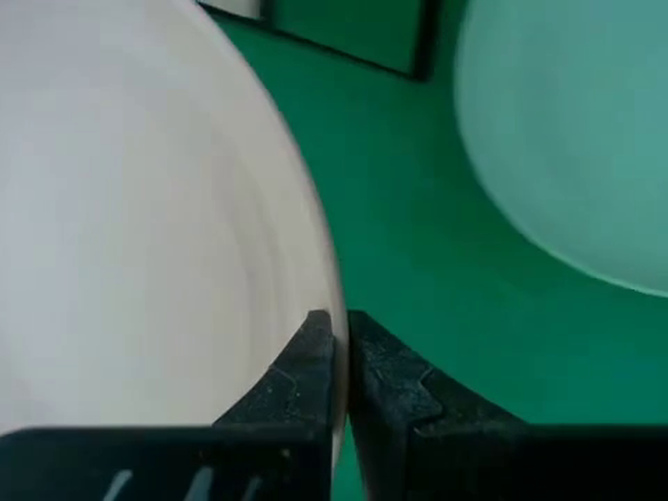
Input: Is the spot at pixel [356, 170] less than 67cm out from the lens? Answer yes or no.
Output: Yes
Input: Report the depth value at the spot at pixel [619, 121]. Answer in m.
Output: I'd say 0.210m.
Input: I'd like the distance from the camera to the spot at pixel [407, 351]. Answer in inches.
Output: I'd say 3.2in.
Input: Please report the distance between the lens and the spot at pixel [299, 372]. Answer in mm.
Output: Depth: 71mm.
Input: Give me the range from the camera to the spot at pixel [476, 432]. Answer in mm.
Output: Its depth is about 44mm.
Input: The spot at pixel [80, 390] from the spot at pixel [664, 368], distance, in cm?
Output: Just about 26.6cm.
